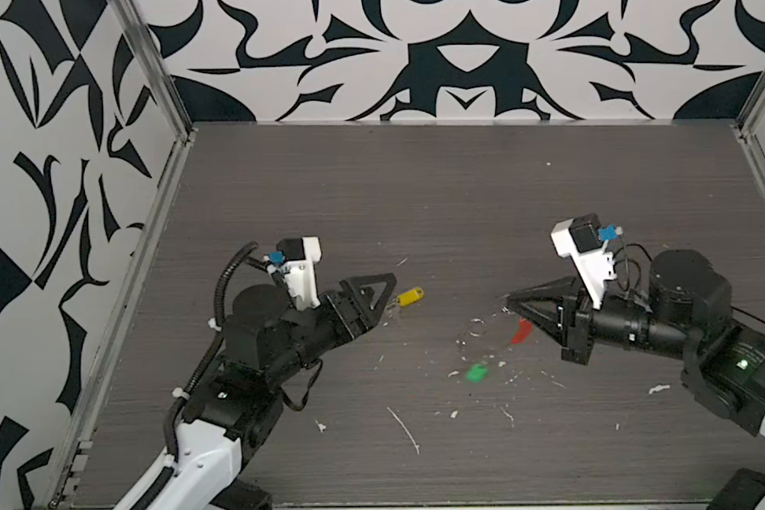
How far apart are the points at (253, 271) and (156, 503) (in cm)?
27.4
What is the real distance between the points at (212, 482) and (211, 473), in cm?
1.2
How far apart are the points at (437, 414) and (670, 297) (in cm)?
44.0
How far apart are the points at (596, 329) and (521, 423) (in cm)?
30.0
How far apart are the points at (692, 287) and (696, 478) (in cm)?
42.5
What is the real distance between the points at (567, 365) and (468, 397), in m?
0.16
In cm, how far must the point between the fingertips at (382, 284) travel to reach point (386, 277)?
4.0
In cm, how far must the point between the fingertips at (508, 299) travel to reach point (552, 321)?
5.5
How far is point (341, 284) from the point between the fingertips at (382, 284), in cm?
8.9
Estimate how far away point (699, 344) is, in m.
0.55
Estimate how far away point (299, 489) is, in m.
0.80
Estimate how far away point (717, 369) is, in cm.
54.8
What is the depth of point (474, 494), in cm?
79.9
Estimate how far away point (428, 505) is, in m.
0.79
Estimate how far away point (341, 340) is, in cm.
71.7
